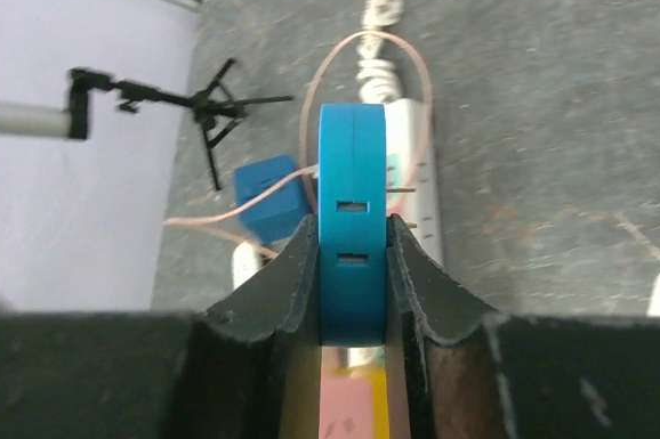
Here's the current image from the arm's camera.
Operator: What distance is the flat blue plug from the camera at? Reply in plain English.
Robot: 11.9 centimeters or so.
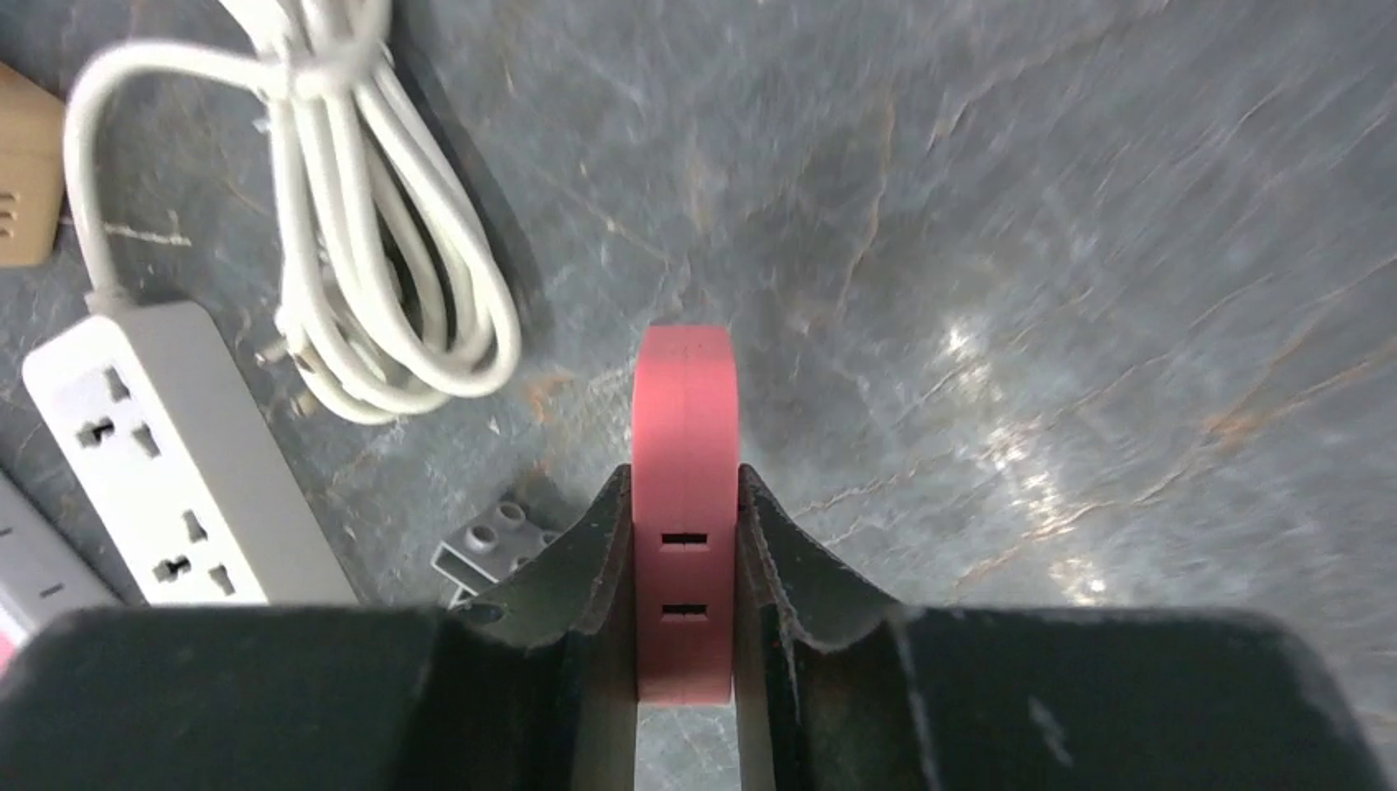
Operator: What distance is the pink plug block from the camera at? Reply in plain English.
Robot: 11.1 centimeters or so.
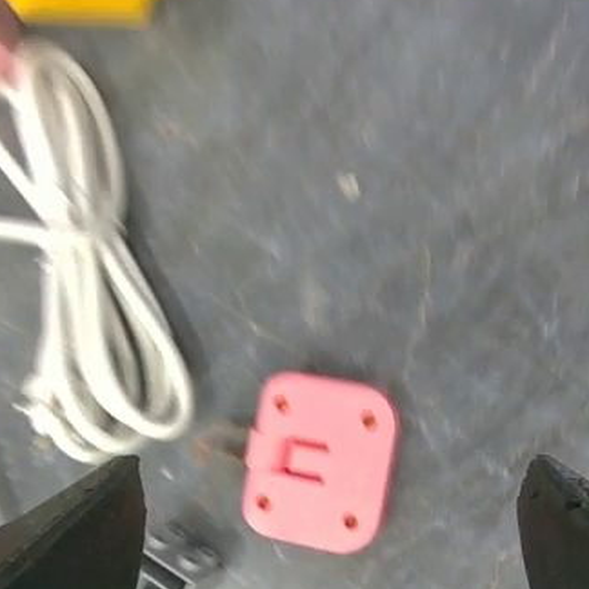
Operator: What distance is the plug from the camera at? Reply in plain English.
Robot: 30.7 centimeters or so.
